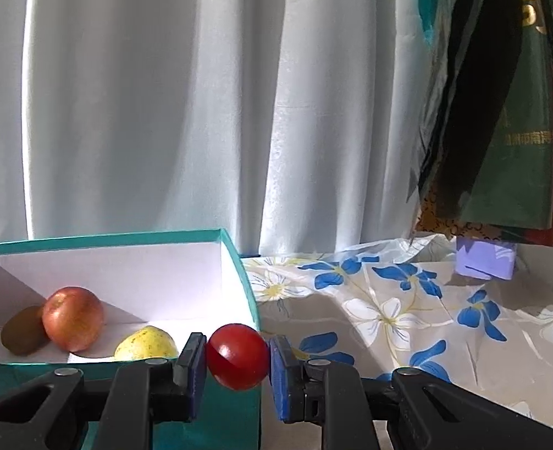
- What's the depth to the red tomato seen at (237,356)?
- 12.5 cm.
- Need depth of the dark green bag seen at (521,107) from the camera.
- 31.4 cm.
- Guess how far the spot at (127,35) is from the lens.
- 45.9 cm.
